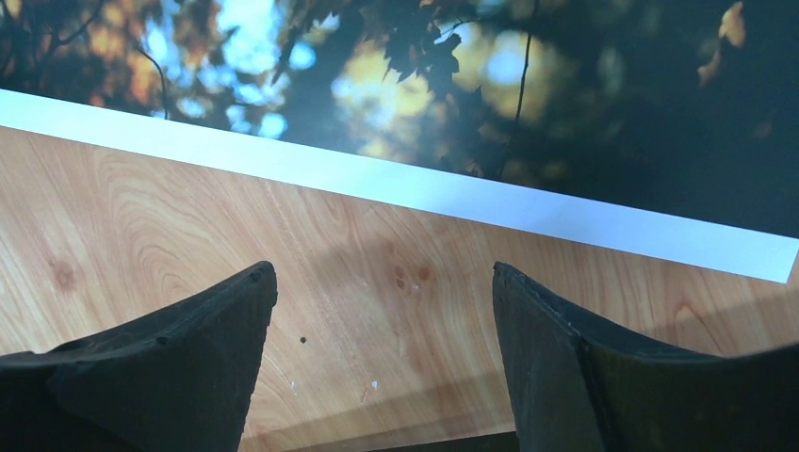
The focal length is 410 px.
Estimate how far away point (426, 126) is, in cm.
15.7
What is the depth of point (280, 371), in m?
0.194
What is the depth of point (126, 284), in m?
0.195
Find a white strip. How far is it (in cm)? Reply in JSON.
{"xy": [717, 247], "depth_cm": 14.7}
